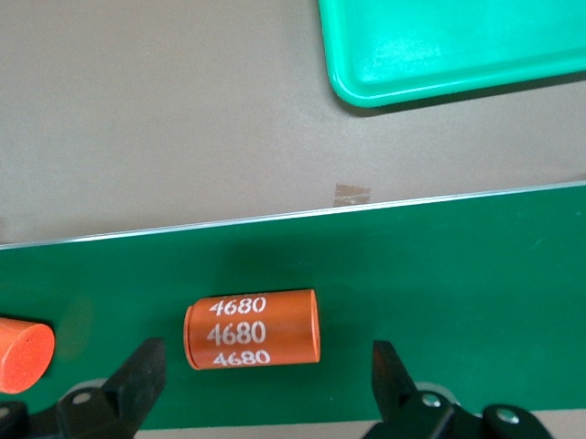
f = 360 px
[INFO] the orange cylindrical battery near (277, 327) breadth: 0.043 meters
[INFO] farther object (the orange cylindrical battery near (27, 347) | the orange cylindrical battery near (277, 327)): the orange cylindrical battery near (27, 347)
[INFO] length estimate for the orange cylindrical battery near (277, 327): 0.082 meters
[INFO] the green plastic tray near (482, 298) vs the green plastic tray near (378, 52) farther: the green plastic tray near (378, 52)
